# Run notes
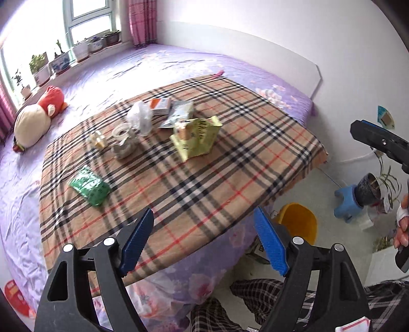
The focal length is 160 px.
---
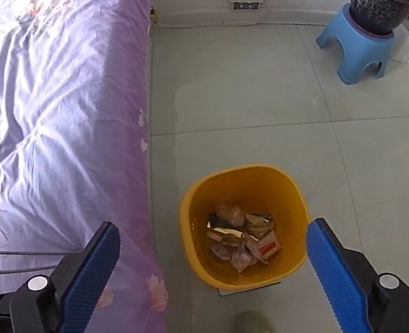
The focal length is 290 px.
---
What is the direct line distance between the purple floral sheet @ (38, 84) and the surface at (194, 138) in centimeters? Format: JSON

{"result_cm": 56.6}

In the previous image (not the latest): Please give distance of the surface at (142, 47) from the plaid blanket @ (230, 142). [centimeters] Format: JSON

{"result_cm": 186.2}

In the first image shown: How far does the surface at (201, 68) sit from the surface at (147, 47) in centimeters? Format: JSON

{"result_cm": 92.7}

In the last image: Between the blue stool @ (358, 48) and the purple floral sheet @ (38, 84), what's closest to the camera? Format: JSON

{"result": "purple floral sheet"}

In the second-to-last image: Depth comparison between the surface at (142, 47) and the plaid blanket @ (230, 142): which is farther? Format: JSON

{"result": "surface at (142, 47)"}

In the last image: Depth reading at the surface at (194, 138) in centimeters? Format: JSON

{"result_cm": 94.6}

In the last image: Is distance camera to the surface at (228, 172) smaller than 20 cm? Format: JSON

{"result": false}

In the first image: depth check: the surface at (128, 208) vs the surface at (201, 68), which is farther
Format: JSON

{"result": "surface at (201, 68)"}

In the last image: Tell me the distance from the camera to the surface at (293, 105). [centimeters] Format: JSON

{"result_cm": 98.6}

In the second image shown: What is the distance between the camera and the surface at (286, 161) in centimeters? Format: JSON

{"result_cm": 91.2}

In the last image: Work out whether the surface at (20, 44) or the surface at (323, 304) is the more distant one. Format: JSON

{"result": "surface at (323, 304)"}

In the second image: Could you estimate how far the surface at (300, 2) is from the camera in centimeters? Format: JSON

{"result_cm": 103.7}

